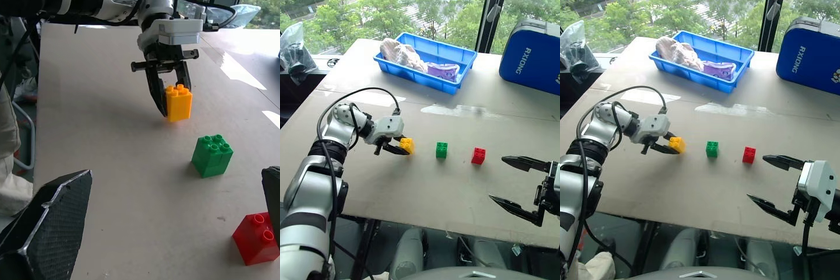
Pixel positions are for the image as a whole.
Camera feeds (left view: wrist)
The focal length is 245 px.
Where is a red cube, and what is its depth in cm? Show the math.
Location: (257, 238)
Edge pixels: (247, 214), (261, 263)
Size in the image = sqrt((261 - 247)^2 + (263 - 214)^2) = 51 px
True size: about 4.5 cm
Depth = focal length * true size / size in the image = 245 * 4.5 / 51 = 21.6 cm
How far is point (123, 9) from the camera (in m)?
0.33
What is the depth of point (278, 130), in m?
0.37
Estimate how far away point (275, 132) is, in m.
0.36
